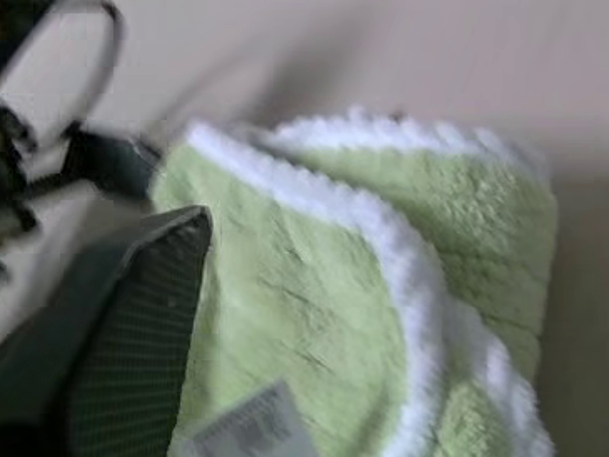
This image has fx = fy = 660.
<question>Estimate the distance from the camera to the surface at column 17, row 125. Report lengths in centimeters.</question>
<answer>Approximately 28.8 cm.</answer>
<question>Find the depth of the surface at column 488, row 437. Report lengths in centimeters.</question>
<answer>Approximately 11.1 cm.</answer>
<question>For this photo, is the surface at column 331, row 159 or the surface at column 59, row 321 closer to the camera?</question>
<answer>The surface at column 59, row 321.</answer>
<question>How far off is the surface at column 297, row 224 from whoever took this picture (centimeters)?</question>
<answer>Approximately 16.3 cm.</answer>
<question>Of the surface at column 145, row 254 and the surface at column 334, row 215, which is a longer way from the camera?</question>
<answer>The surface at column 334, row 215.</answer>
